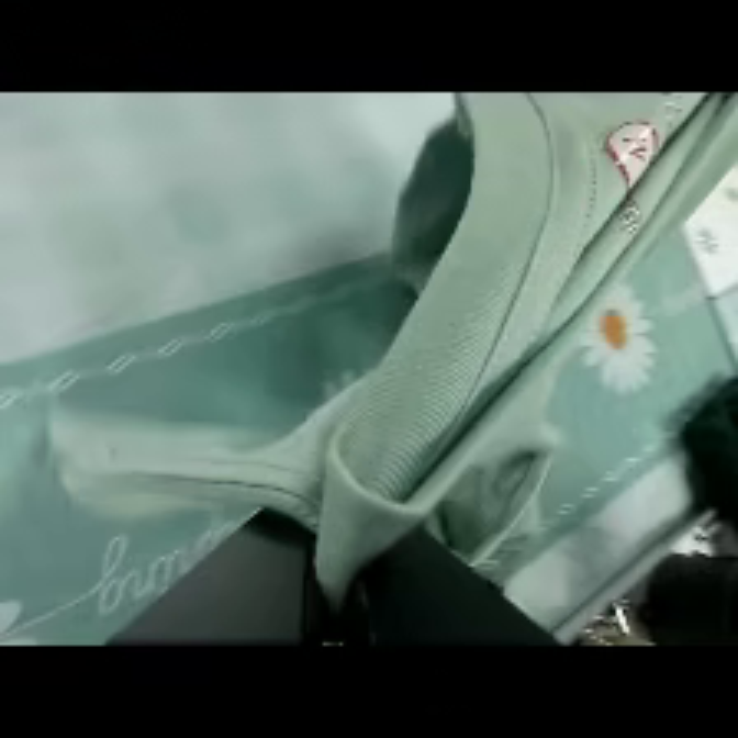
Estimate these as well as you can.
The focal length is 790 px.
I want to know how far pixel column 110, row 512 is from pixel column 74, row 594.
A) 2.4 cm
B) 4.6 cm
B)
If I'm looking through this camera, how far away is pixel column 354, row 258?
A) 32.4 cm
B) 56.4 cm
B)
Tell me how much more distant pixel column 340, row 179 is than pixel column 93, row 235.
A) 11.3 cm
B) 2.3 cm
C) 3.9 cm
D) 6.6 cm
A)
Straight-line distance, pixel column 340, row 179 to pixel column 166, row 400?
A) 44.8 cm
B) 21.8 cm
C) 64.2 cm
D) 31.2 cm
B)
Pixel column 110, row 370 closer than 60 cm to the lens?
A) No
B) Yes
B)
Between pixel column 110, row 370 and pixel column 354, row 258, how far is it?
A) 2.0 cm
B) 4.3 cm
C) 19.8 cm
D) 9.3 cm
C)
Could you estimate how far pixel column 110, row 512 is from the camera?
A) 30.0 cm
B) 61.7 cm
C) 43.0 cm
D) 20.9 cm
C)
